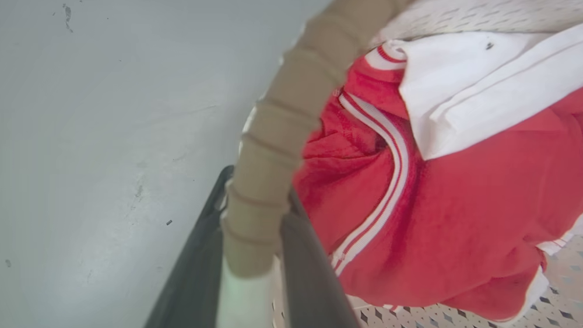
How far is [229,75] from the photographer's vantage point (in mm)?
450

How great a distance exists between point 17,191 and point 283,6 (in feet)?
1.739

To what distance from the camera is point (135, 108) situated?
430 mm

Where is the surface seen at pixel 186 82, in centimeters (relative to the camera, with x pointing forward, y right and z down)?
(43.9, -16.7, -13.1)

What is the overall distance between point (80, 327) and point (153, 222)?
0.778ft

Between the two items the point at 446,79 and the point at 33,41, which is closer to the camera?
the point at 446,79

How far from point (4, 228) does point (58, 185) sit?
4.76 inches

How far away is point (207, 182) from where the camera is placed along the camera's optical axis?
0.464 meters

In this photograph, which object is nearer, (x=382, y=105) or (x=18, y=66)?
(x=382, y=105)

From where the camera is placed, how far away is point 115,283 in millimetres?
464

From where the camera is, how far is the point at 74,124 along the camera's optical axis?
41.7 centimetres

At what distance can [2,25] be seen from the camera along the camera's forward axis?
36.9 centimetres

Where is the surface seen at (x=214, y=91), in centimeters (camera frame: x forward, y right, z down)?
(44.9, -12.5, -11.7)

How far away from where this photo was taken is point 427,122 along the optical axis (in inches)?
7.51

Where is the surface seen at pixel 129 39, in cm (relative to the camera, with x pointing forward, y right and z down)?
(41.1, -25.1, -19.4)

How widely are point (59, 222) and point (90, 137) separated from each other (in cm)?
15.6

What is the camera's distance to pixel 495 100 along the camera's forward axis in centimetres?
17.9

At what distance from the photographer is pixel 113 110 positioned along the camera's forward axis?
0.425 m

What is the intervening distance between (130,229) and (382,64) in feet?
1.512

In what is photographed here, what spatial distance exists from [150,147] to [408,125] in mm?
393

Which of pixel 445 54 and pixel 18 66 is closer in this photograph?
pixel 445 54
